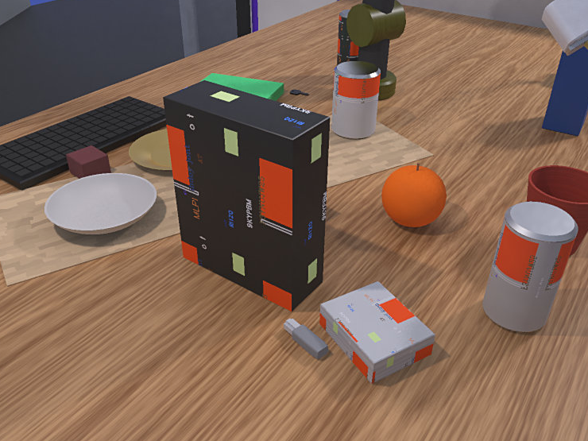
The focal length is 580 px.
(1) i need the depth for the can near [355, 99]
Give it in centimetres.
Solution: 90.7 centimeters
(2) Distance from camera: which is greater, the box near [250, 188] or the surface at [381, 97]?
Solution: The surface at [381, 97]
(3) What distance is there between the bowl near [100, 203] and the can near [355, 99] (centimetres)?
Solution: 41.6 centimeters
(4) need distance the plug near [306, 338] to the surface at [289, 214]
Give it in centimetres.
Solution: 12.3 centimeters
